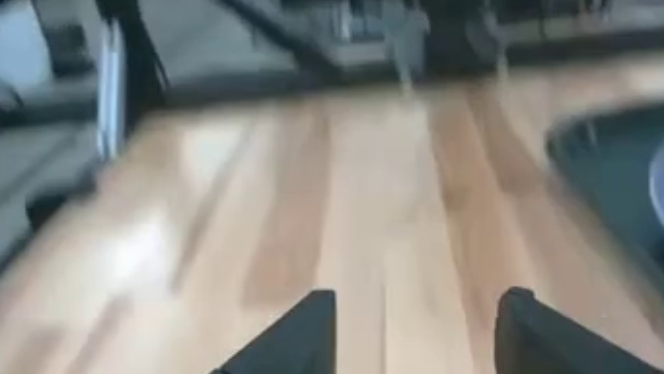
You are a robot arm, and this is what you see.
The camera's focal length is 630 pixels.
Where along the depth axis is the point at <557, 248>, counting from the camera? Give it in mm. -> ~388 mm
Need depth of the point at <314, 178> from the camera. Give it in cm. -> ~53.5 cm
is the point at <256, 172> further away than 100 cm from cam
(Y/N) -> N
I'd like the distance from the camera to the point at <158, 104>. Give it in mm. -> ~769 mm
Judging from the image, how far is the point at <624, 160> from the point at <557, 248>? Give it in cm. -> ~12.9 cm
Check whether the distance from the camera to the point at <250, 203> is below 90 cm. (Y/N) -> Y
